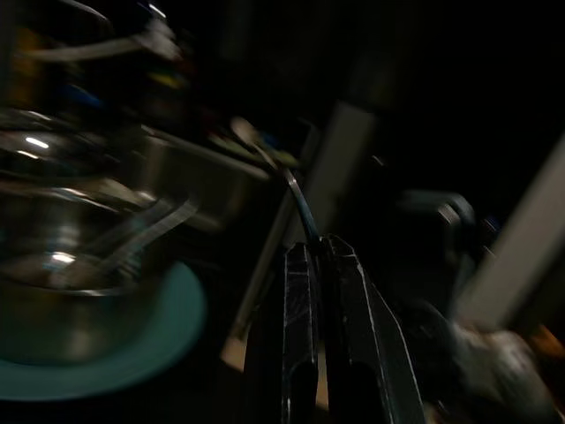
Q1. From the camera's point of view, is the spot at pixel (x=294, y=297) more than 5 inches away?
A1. Nope

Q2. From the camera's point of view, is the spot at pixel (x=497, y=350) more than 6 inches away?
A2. Yep

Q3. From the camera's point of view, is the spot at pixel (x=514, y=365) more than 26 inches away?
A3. Nope

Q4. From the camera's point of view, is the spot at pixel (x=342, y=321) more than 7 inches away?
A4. Nope

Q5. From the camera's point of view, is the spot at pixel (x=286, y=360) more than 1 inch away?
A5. Yep

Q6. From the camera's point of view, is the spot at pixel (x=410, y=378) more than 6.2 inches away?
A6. Nope

